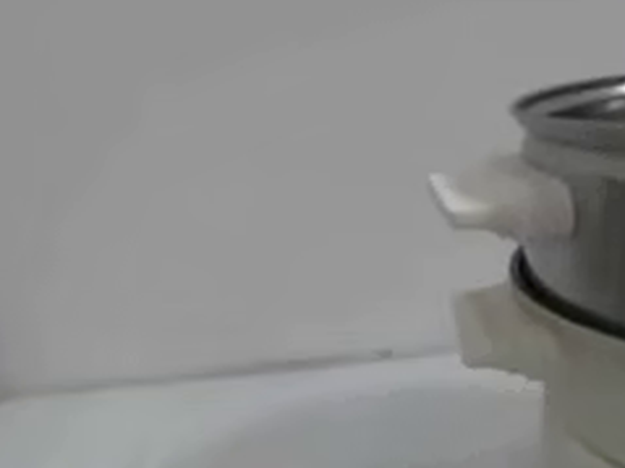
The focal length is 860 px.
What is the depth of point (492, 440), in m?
0.555
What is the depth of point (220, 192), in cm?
66.2
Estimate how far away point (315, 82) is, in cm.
63.3
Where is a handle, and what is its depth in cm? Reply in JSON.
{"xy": [500, 197], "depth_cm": 31.9}
